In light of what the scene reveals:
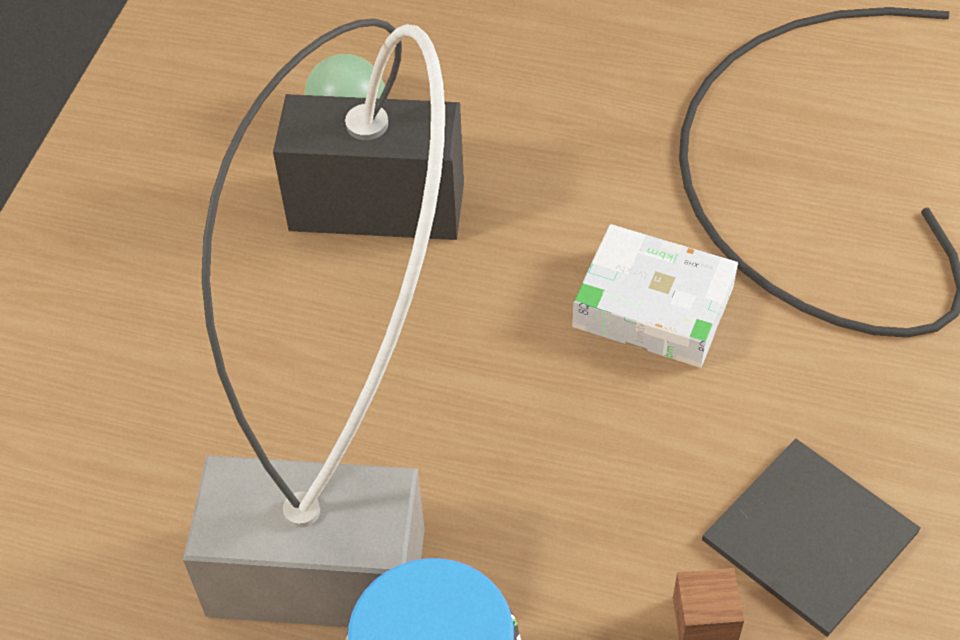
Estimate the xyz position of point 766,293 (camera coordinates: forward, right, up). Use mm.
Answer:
(992, 187, 17)

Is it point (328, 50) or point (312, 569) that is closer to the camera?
point (312, 569)

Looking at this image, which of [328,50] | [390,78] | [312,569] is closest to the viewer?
[312,569]

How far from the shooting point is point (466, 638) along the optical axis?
2.414ft

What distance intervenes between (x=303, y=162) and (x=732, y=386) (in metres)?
0.306

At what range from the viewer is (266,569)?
2.652 feet

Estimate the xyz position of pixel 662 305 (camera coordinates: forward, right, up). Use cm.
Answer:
(95.4, 11.4, 0.9)

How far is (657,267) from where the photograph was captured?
97.1cm

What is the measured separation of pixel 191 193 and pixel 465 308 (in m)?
0.216

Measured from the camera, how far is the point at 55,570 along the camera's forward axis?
2.911ft

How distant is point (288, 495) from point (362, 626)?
10.1cm

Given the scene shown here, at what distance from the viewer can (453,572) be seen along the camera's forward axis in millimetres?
756

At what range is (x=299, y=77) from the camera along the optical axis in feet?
3.668

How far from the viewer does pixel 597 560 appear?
883mm

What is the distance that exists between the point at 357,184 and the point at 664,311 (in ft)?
0.702

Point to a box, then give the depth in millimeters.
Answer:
[654, 295], 958 millimeters

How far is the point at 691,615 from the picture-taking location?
0.827 meters

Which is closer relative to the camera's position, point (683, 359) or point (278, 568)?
point (278, 568)
